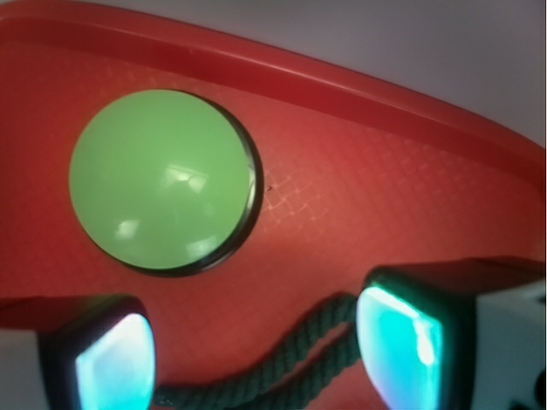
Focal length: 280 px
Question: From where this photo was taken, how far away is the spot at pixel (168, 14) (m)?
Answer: approximately 0.128m

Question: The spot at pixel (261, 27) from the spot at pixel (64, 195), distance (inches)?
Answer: approximately 4.9in

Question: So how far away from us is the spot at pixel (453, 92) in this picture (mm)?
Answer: approximately 138mm

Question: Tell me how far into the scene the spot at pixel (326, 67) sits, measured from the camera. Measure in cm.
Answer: approximately 13.7cm

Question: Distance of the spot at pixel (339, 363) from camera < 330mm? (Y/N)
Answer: Y

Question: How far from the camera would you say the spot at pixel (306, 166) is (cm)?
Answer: approximately 14.8cm

